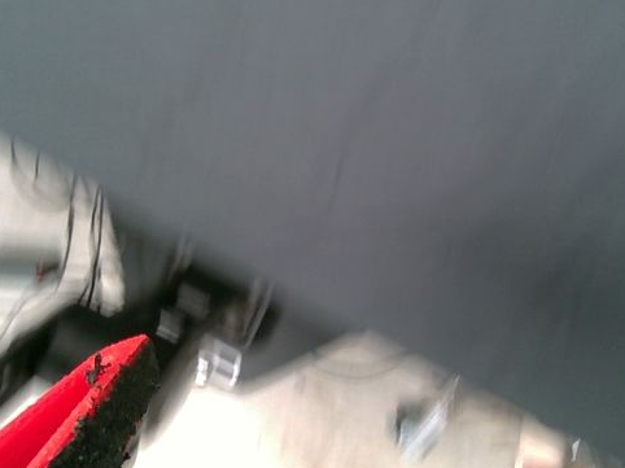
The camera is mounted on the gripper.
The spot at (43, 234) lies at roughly 1.351 m from the camera.
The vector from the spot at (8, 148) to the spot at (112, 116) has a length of 0.071 m.
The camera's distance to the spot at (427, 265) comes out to 0.300 m.
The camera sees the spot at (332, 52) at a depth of 0.271 m.
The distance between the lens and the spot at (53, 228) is 1.341 m.
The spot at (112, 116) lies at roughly 0.313 m from the camera.
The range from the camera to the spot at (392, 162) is 0.285 m.
